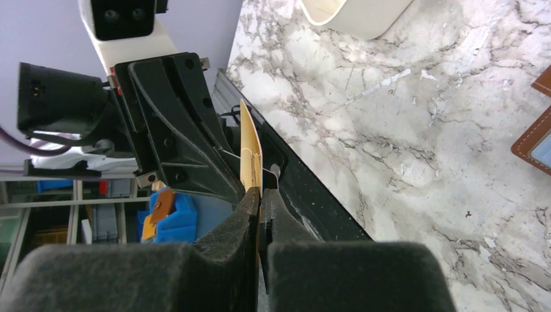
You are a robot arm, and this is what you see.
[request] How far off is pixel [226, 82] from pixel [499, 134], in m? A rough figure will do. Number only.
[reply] 0.59
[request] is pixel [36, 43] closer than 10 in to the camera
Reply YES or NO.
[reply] NO
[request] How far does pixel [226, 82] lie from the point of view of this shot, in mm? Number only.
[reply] 691
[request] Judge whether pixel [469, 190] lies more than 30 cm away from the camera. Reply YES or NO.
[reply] NO
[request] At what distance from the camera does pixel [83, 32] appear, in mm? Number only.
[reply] 553
